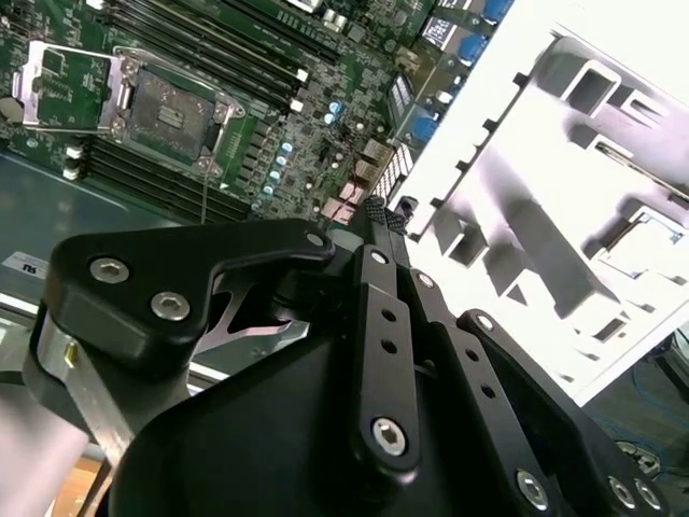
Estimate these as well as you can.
- closer: pixel 551,157 or pixel 558,462: Pixel 558,462
- pixel 658,273 range from camera: 41.9 cm
- estimated depth of pixel 148,436: 5.6 cm
- line length pixel 148,436 to pixel 268,428: 1.7 cm
- distance camera to pixel 268,428: 6.4 cm
- farther item, pixel 604,75 vs pixel 157,115: Pixel 157,115
- point-to-point distance pixel 604,75–pixel 658,273: 23.5 cm
